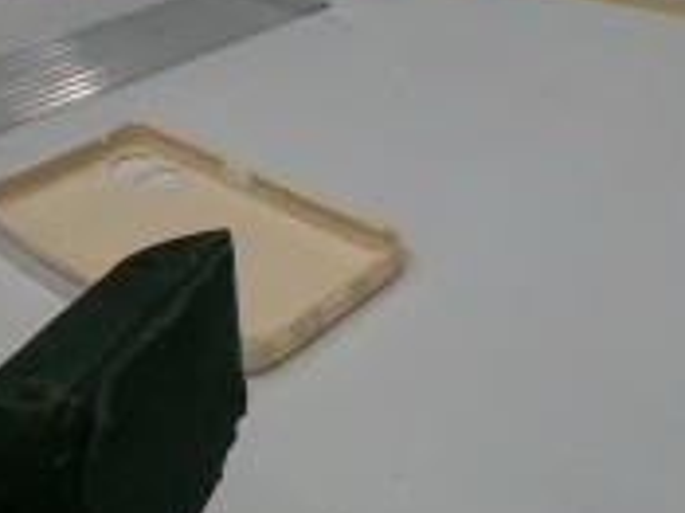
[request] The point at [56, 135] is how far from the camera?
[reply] 16.7 inches
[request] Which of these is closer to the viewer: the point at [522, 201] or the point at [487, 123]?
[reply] The point at [522, 201]
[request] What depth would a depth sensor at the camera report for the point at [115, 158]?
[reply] 15.7 inches
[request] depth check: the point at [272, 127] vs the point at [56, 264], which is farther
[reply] The point at [272, 127]
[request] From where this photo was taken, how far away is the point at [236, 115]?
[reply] 16.6 inches
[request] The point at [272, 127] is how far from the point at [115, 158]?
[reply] 2.7 inches
